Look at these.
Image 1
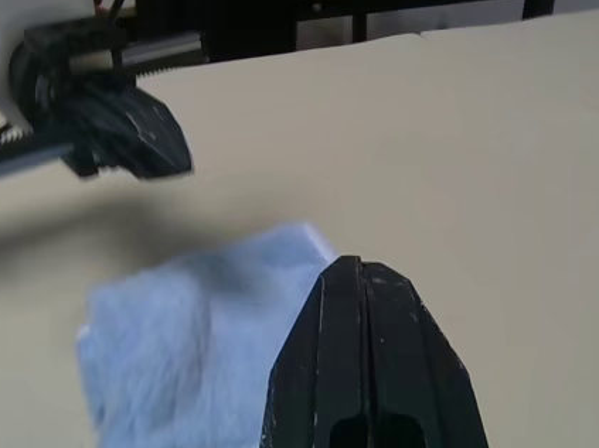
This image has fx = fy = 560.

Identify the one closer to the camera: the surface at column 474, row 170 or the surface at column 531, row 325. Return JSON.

{"result": "surface at column 531, row 325"}

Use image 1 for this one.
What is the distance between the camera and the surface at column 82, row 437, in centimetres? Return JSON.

{"result_cm": 22}

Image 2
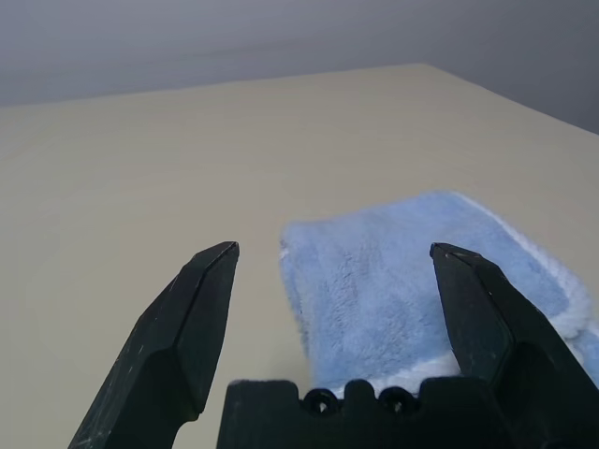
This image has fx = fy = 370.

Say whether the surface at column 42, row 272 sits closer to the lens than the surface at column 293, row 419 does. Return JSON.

{"result": false}

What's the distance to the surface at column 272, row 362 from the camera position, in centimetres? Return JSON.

{"result_cm": 23}

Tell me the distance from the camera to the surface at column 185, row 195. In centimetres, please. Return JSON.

{"result_cm": 38}

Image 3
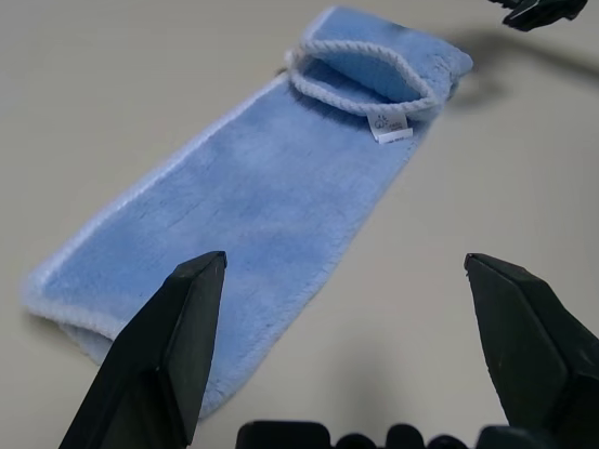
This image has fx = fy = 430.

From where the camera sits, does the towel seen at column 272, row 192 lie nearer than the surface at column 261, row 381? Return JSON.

{"result": false}

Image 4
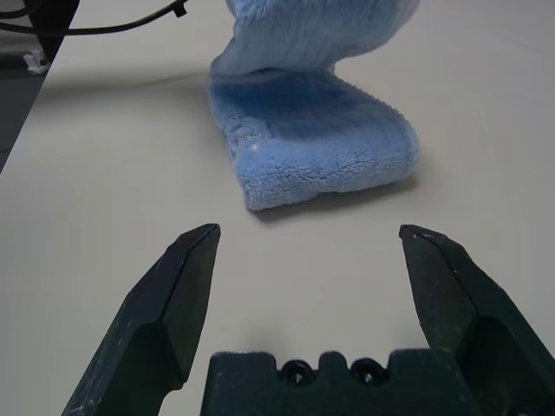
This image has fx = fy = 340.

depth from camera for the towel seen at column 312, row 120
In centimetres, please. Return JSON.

{"result_cm": 23}

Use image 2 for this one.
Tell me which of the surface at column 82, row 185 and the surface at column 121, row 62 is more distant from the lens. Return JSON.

{"result": "surface at column 121, row 62"}

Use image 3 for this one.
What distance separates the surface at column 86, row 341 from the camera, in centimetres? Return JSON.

{"result_cm": 17}

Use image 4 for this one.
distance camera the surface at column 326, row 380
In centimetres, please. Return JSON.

{"result_cm": 6}

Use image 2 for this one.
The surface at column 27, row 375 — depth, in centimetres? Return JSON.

{"result_cm": 23}

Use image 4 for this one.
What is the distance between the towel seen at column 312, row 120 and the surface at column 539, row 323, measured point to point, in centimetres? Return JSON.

{"result_cm": 16}

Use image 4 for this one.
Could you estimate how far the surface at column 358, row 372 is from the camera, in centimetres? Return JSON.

{"result_cm": 6}

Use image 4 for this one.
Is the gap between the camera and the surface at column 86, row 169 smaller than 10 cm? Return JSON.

{"result": false}

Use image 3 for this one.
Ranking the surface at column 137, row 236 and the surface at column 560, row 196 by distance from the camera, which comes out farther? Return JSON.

{"result": "surface at column 560, row 196"}

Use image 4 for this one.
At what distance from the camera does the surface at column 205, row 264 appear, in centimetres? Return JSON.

{"result_cm": 11}

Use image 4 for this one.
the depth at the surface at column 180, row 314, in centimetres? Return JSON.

{"result_cm": 9}

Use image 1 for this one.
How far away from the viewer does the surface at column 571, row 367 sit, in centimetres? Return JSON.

{"result_cm": 23}

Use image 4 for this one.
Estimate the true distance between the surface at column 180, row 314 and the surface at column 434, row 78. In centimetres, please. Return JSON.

{"result_cm": 39}

